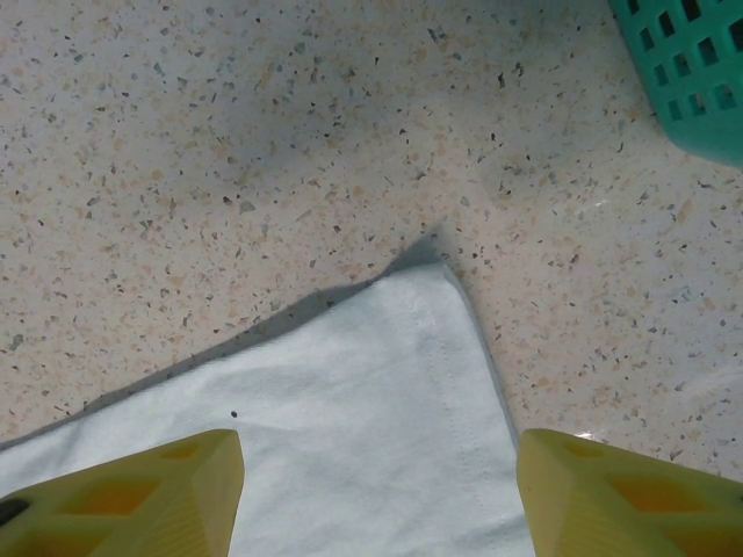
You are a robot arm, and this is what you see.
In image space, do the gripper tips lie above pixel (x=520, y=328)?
No.
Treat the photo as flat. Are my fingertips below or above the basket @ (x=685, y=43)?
Below.
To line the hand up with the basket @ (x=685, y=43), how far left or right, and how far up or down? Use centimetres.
7 centimetres right; 8 centimetres up.
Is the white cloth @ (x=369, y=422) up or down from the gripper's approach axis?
Down.
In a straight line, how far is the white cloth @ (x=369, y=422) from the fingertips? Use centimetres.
8 centimetres.
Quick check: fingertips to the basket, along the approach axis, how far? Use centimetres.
5 centimetres.
